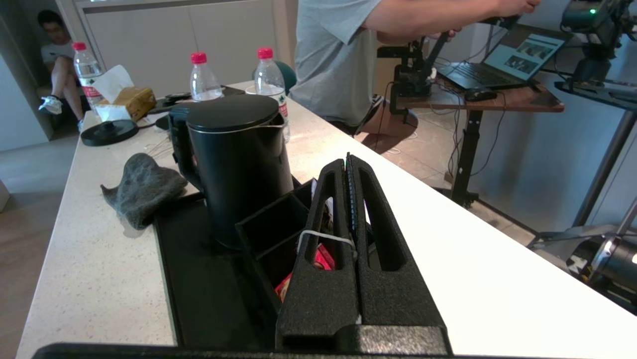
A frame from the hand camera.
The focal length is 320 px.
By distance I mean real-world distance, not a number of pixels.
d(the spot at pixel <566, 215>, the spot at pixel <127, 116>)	68.1 in.
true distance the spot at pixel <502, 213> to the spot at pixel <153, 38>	85.0 in.
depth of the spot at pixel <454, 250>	16.9 in.
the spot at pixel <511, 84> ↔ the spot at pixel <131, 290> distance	49.0 in.
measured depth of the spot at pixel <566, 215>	55.1 in.
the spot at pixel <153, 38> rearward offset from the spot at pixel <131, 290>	55.6 in.
